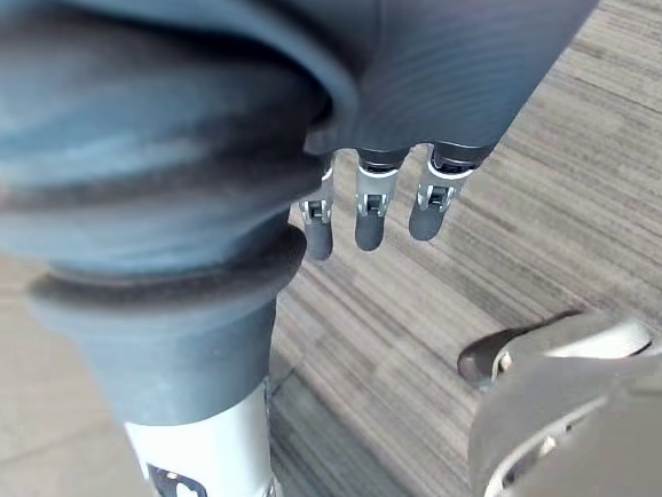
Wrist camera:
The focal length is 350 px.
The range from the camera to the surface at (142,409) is 6.4cm.
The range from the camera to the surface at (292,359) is 63.9cm.
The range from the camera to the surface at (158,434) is 6.6cm.
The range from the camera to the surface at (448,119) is 7.8cm.
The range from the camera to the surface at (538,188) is 51.0cm.
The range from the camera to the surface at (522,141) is 52.8cm.
